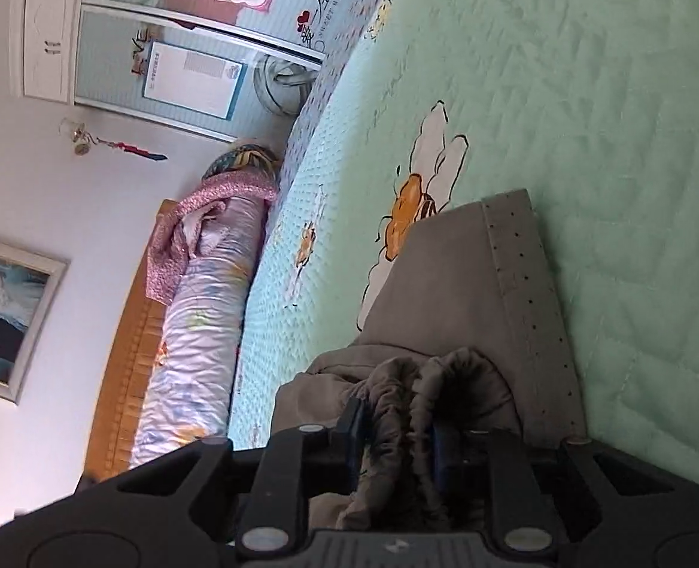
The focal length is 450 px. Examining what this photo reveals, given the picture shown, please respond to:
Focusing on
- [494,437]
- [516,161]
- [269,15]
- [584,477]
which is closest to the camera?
[584,477]

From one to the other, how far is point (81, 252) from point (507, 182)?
2278mm

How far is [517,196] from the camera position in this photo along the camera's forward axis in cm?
13.9

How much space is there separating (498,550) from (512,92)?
7.91 inches

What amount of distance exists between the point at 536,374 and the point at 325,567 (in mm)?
79

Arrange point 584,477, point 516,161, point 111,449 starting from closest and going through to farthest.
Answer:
point 584,477 → point 516,161 → point 111,449

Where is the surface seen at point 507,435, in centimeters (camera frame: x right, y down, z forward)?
(3.5, 3.4, 9.1)

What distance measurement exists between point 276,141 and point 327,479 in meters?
2.88

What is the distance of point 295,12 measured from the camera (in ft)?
6.83

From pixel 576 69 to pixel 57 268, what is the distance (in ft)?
7.56

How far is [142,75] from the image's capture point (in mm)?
2355

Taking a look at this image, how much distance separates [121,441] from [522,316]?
1.73 meters

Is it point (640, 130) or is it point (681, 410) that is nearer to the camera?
point (681, 410)

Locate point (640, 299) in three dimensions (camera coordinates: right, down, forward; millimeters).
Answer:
(76, 3, 99)

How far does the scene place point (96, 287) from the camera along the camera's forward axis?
1.89m

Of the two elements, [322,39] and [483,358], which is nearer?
[483,358]

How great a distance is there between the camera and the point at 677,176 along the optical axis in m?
0.09

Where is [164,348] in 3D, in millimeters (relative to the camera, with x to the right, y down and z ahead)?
(-584, 195, 1312)

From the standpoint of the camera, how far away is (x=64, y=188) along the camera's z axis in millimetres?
2111

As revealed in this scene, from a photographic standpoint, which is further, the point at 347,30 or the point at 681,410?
the point at 347,30

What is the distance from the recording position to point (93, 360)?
1701 mm

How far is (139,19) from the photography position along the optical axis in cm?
204.5

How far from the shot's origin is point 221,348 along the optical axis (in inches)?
50.18
